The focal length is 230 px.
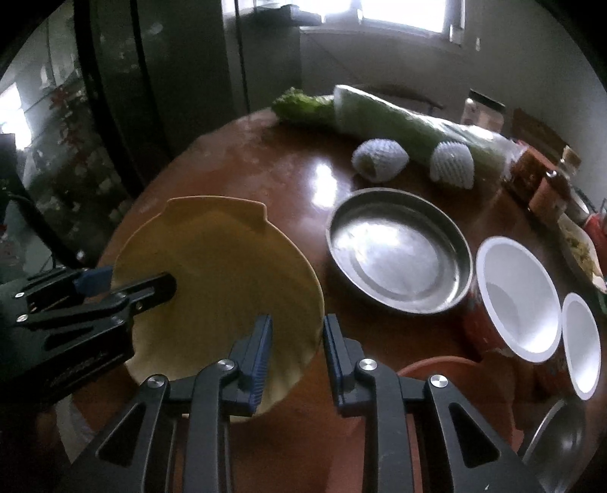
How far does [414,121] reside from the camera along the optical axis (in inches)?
9.90

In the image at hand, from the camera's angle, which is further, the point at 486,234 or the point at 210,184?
the point at 210,184

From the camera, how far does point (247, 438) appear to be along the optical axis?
117mm

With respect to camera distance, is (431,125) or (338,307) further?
(431,125)

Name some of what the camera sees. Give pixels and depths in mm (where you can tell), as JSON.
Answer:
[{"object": "steel dish", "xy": [398, 250], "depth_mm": 204}, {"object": "long wrapped cabbage", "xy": [410, 129], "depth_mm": 259}, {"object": "steel lid", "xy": [558, 440]}, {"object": "yellow ribbed plate", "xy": [216, 273], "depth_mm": 148}]

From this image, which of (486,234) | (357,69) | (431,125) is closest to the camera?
(486,234)

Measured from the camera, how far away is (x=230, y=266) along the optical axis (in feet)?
0.48

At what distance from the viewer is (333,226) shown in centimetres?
20.3

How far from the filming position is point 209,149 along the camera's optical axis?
34.5 cm

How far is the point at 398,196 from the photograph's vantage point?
0.737 ft

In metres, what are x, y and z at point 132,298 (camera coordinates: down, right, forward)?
(0.022, -0.093, 0.105)

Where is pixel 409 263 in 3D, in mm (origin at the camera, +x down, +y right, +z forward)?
(4, 99, 196)

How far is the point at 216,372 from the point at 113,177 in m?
1.88

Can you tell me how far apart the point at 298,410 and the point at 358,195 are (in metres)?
0.19

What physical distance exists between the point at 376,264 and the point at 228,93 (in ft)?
2.63

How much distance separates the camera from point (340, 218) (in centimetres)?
21.4

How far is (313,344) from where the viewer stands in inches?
4.36

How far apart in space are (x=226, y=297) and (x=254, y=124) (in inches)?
15.49
